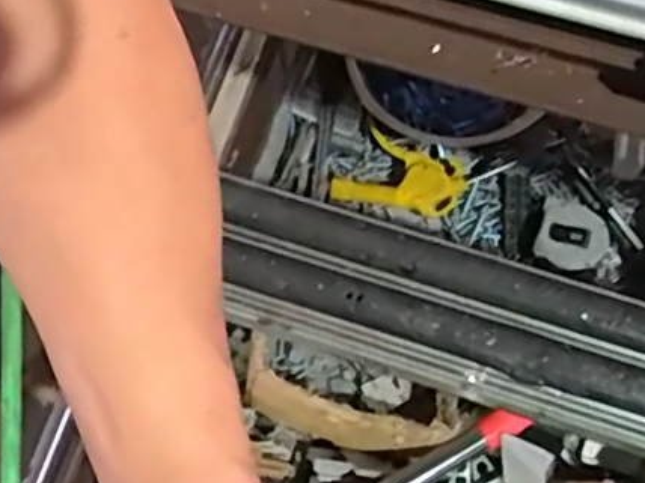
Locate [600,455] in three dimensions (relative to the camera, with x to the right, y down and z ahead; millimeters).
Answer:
(245, 188, 749)

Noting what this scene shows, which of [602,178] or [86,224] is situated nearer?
[86,224]

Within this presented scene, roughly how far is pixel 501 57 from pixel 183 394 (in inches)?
8.67

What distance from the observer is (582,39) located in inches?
14.95

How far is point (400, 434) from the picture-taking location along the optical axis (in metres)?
0.676

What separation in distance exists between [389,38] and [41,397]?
1023mm

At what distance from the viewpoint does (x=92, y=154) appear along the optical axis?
0.978 ft

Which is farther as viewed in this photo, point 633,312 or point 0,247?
point 633,312

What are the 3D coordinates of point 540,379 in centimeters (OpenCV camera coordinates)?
(11.1, 7.1, 43.4)

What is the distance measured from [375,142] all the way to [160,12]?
52.8cm

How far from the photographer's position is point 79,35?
0.966 feet

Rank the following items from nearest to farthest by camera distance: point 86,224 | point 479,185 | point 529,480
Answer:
1. point 86,224
2. point 529,480
3. point 479,185

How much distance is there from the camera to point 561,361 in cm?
43.0

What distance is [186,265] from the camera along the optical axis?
1.032ft

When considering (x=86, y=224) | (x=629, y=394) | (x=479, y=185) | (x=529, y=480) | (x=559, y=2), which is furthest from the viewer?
(x=479, y=185)

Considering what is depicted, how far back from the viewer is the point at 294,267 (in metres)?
0.445

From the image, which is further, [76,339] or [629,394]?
[629,394]

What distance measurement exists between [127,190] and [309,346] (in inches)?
16.84

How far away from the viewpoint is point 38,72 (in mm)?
299

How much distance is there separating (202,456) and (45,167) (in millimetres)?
116

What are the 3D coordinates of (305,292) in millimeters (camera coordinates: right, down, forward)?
(-9, 27, 445)

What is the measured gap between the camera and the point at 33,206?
0.302 metres

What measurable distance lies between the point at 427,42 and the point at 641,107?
10.2 centimetres
